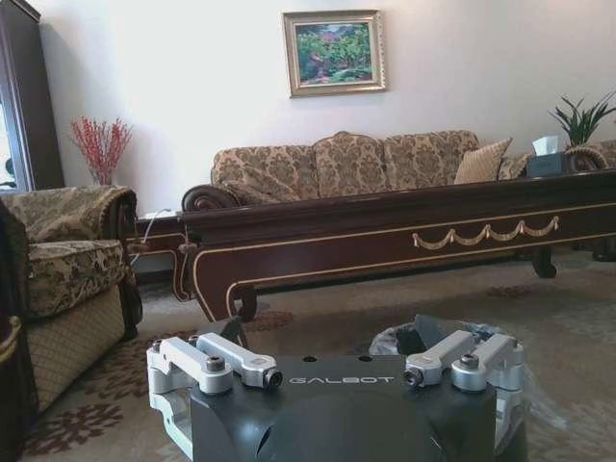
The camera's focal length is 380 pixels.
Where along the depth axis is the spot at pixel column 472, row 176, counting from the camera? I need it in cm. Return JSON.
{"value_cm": 262.5}
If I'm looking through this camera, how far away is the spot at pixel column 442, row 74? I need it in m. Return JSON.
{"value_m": 3.184}
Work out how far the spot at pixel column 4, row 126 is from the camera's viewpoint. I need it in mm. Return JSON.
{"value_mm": 2471}
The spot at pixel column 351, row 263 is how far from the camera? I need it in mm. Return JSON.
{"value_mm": 1049}
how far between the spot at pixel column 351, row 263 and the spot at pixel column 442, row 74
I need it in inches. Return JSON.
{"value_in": 108.9}
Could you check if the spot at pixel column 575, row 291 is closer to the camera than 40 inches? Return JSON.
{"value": false}
